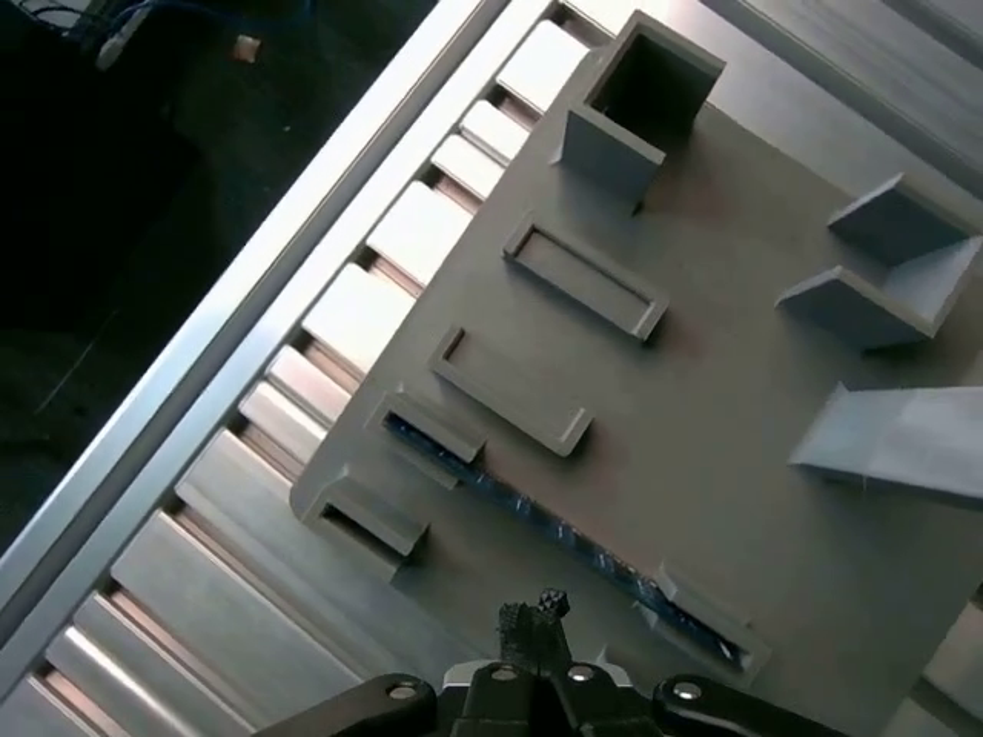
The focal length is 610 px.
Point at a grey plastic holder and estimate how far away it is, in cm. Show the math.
Position in the image: (569, 264)
Edge pixels: (515, 233), (660, 320)
Apparent size = √((660 - 515)² + (320 - 233)²) = 169 px
True size ≈ 5.7 cm
Depth = focal length × true size / apparent size = 610 × 5.7 / 169 = 20.6 cm
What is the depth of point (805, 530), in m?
0.21
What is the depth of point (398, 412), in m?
0.20
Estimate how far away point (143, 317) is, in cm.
105.1
